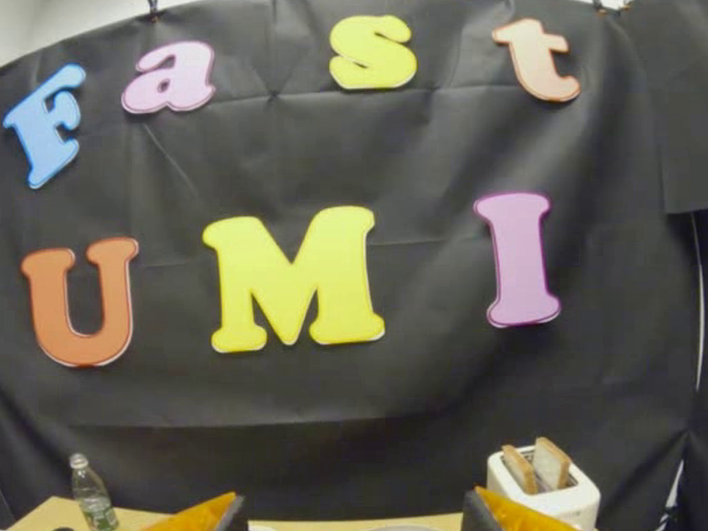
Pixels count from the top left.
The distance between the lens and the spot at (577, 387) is 0.825 m.
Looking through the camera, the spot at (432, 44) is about 0.936 m away.
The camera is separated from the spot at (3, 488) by 0.726 m.
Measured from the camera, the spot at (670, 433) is 0.768 m away.
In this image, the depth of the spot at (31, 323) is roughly 0.794 m.
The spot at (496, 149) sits 0.902 m from the camera.
